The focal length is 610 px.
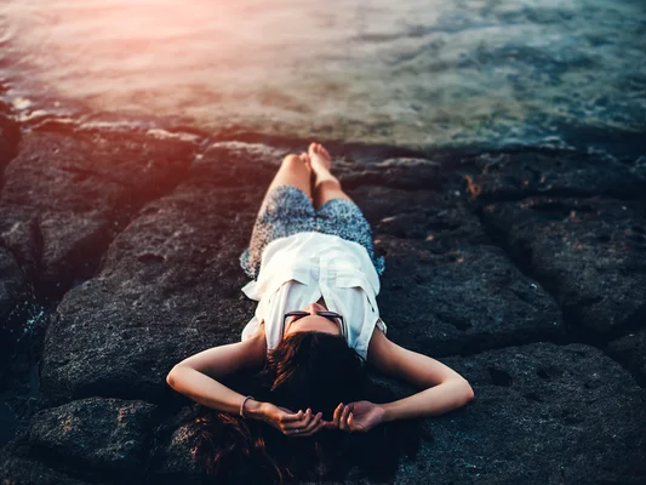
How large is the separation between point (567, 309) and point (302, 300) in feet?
4.95

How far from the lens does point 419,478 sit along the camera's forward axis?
2.46 meters

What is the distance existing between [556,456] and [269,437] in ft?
3.94

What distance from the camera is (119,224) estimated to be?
3.93 m

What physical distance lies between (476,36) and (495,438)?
489cm

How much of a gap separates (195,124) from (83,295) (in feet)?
6.34

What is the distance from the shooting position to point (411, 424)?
2651 mm

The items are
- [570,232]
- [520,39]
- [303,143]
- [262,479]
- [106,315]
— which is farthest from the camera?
[520,39]

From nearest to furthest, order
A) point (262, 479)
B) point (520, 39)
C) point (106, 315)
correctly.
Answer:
point (262, 479) → point (106, 315) → point (520, 39)

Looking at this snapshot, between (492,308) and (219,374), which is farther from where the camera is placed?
(492,308)

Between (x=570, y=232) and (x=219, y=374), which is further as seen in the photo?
(x=570, y=232)

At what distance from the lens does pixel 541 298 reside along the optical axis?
3415mm

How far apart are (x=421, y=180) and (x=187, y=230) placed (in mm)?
1704

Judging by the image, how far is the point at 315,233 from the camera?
350cm

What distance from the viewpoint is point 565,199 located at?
4.15 meters

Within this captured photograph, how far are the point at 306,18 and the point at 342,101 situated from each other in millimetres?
1907

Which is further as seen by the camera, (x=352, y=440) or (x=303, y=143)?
(x=303, y=143)

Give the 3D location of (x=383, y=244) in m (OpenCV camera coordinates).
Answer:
(0.38, 0.01, 3.83)

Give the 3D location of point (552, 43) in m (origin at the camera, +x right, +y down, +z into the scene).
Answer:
(2.36, -2.06, 6.34)

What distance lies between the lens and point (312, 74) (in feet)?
18.2

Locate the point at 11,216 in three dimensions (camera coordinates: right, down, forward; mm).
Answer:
(-1972, -165, 3819)

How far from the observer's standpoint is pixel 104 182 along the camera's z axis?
13.6 feet

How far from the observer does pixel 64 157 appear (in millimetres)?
4318
